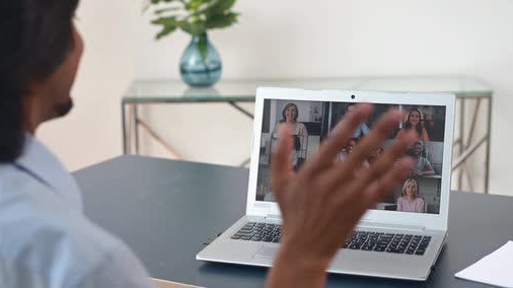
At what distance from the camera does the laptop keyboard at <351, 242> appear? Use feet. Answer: 6.8 feet
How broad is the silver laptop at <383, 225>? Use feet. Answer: 1.2 feet
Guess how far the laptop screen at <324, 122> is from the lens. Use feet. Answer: 7.2 feet
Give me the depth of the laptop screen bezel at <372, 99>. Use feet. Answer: 7.1 feet
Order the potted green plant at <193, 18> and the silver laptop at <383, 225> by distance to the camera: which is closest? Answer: the silver laptop
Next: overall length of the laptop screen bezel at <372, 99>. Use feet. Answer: 1.2 feet
